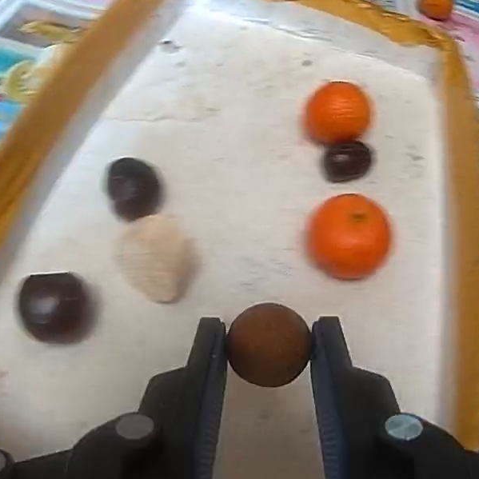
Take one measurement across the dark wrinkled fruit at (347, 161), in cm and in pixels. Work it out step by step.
Actual size ≈ 2.7 cm
Edge pixels: (320, 165), (374, 158)
Size in pixels = √((374 − 320)² + (165 − 158)²) = 54 px
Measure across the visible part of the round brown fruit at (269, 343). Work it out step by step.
Actual size ≈ 2.0 cm
Edge pixels: (269, 303), (269, 388)
Size in pixels = 388 − 303 = 85 px
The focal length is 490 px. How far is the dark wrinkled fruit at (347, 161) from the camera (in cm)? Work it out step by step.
Distance = focal length × actual size ÷ size in pixels = 490 × 2.7 ÷ 54 = 24.5 cm
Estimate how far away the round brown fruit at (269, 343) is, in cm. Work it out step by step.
Distance = focal length × actual size ÷ size in pixels = 490 × 2.0 ÷ 85 = 11.5 cm
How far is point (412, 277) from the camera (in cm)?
21.0
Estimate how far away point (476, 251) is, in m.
0.188
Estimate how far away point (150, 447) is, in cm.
7.4
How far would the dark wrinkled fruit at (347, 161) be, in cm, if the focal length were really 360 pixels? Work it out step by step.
Distance = focal length × actual size ÷ size in pixels = 360 × 2.7 ÷ 54 = 18.0 cm
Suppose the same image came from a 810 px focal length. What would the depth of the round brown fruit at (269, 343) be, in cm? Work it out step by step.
Distance = focal length × actual size ÷ size in pixels = 810 × 2.0 ÷ 85 = 19.1 cm
